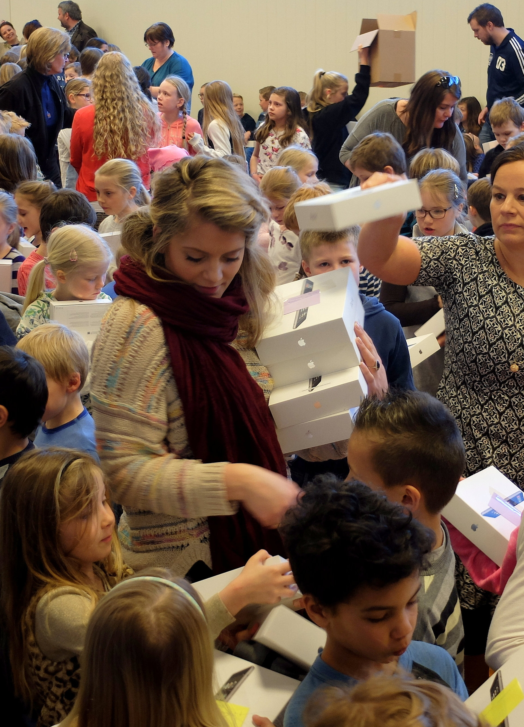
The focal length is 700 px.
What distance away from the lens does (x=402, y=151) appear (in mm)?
3496

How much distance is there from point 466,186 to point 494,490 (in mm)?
3198

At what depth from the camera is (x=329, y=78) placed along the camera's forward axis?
19.1 feet

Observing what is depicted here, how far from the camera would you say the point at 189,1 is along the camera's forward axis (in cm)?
1112

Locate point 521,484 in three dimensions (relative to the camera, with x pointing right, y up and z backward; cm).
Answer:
(76, -35, -204)

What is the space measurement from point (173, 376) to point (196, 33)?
11.1 m

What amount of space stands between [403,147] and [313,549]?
3.52 meters

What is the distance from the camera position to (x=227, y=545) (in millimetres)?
1573

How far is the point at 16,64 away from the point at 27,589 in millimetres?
7506

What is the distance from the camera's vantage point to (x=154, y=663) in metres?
1.10

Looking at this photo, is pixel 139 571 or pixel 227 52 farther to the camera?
pixel 227 52

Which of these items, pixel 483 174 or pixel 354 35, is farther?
pixel 354 35

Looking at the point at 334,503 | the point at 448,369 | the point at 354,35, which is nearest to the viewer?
the point at 334,503

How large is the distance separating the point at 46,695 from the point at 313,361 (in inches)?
39.0

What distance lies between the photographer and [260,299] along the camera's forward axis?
1717 millimetres

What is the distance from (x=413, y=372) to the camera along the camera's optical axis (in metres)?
2.90

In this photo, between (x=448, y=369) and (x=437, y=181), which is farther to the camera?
(x=437, y=181)

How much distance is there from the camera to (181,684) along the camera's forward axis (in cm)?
111

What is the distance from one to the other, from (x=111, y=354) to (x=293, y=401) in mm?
505

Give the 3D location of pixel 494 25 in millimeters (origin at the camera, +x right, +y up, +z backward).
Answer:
(2108, 3063, -6336)

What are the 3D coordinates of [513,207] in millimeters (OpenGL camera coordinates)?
(663, 412, -1848)

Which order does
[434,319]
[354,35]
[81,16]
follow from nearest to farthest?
[434,319] < [354,35] < [81,16]

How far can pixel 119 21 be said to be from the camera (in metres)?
12.1
